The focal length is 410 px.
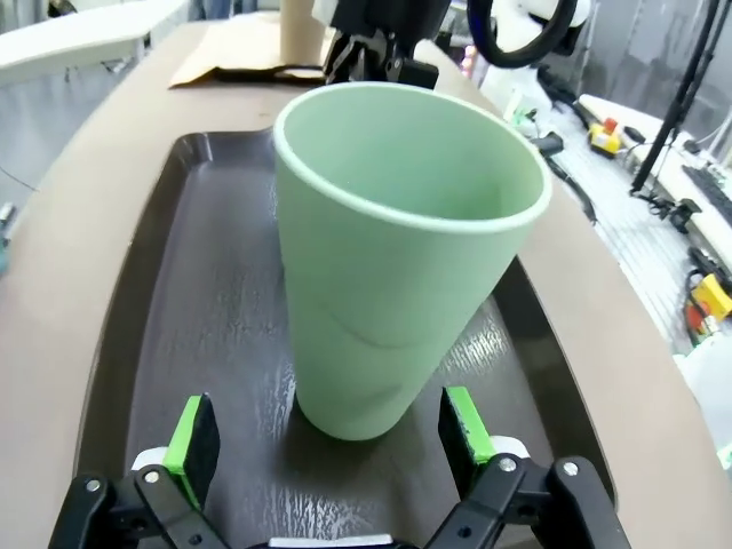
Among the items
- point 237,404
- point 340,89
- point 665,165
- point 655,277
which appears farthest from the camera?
point 665,165

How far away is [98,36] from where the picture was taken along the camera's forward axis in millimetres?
828

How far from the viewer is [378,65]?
0.866ft

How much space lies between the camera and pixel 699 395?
36.7cm

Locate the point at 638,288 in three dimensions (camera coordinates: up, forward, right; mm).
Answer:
(-8, 584, 470)

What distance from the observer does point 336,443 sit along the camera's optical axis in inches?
8.60

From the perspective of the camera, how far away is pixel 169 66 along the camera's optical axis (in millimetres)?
570

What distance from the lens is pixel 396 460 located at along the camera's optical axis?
0.216 m

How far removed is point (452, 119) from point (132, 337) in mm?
220

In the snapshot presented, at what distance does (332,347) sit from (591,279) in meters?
0.311

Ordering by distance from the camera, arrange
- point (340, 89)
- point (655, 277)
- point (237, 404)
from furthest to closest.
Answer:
point (655, 277) → point (237, 404) → point (340, 89)

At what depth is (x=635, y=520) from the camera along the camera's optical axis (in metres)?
0.199

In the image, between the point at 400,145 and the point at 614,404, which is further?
the point at 614,404

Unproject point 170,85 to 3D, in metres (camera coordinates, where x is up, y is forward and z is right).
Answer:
(0.287, 0.511, -0.269)

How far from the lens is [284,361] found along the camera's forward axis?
9.77 inches

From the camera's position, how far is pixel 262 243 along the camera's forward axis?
31.5 centimetres

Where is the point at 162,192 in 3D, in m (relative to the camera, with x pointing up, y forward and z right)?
(0.075, 0.313, -0.161)

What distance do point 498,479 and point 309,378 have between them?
0.108 m

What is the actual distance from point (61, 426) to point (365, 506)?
0.185 meters

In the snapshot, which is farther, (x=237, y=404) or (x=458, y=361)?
(x=458, y=361)

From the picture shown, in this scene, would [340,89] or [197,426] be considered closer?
[197,426]

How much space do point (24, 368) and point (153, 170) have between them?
23.3 cm

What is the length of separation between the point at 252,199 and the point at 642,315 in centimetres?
37.7
